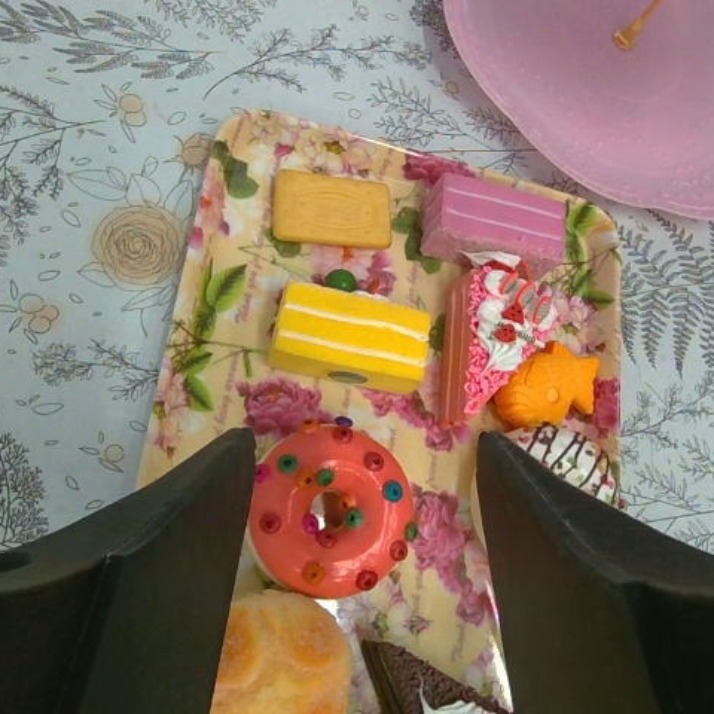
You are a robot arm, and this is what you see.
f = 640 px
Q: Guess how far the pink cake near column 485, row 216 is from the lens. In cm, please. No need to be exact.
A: That's 30cm.
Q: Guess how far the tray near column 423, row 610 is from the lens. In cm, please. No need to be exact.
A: That's 27cm.
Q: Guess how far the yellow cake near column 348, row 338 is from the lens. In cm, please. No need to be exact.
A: That's 26cm.
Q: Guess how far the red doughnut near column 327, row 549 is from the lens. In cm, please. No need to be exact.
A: That's 24cm.
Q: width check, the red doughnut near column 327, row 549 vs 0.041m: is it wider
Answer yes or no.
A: Yes
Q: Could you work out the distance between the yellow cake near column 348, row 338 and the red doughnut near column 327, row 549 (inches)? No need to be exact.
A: 3in or so.
